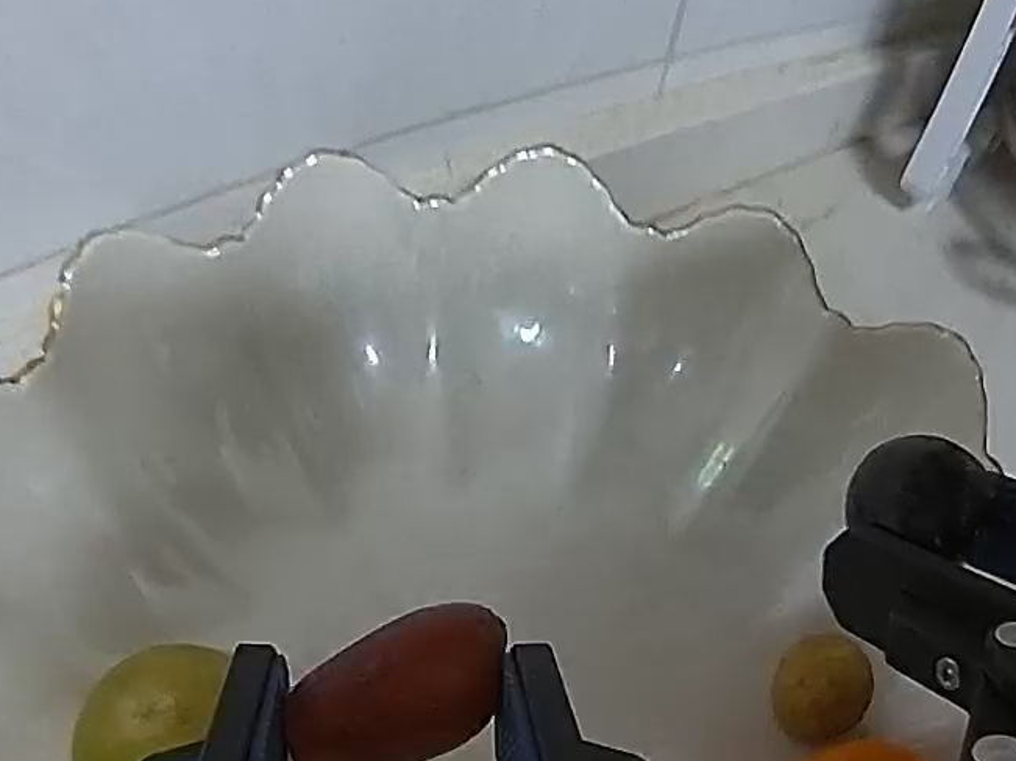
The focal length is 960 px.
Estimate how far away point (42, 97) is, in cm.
19.9
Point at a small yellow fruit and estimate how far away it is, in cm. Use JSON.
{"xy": [821, 680], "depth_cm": 20.8}
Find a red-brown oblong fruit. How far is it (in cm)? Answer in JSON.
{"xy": [404, 694], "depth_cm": 11.5}
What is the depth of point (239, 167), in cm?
24.8
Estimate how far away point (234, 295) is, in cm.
23.8
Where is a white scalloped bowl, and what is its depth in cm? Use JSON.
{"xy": [561, 414], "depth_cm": 26.5}
